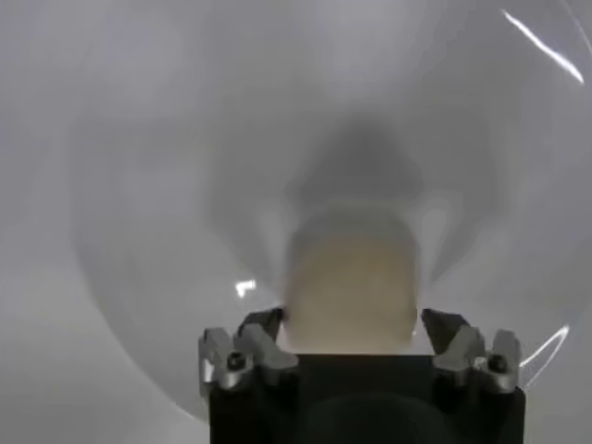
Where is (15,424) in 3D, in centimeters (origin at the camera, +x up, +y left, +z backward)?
(-12.4, 17.1, -25.9)

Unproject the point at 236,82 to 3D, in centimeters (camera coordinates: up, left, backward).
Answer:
(8.1, 3.4, -23.4)

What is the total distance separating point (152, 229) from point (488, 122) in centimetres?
21.2

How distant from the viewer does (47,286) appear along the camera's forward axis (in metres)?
0.253

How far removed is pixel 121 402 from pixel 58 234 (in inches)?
4.32

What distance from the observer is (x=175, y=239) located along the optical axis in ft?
0.805

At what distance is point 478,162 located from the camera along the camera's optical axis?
232 millimetres

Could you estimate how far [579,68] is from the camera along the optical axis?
8.74 inches

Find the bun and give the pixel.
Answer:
(349, 291)

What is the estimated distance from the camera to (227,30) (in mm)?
229

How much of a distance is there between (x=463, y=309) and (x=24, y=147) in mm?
285

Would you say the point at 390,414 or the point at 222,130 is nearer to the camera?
the point at 390,414

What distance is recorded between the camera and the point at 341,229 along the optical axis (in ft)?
0.855

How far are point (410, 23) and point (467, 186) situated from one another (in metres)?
0.102

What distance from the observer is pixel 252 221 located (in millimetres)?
242

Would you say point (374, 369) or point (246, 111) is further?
point (246, 111)

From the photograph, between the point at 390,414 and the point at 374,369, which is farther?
the point at 374,369

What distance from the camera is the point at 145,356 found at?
0.252 meters
